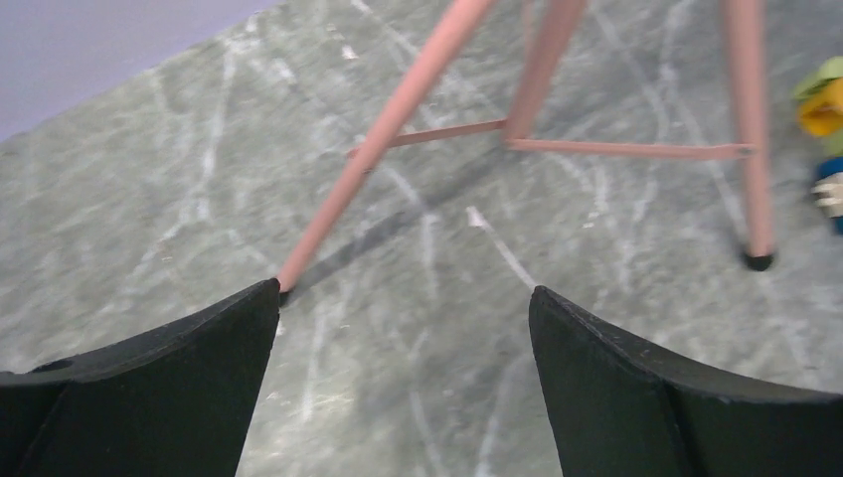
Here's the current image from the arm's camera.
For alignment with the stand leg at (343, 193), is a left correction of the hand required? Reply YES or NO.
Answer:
YES
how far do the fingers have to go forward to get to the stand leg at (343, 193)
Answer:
9.0 centimetres
